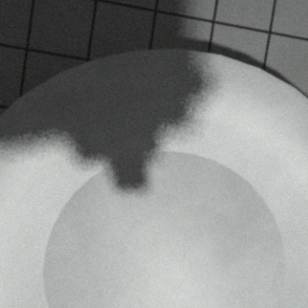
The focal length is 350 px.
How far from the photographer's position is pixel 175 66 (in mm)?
177

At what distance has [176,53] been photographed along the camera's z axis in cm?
17.5

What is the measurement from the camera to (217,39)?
197 mm

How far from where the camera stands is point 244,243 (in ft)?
0.643

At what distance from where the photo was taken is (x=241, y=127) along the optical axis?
7.36 inches

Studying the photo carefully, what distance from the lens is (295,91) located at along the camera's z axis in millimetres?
177

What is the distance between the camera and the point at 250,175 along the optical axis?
19.4 cm

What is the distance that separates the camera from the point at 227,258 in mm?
196
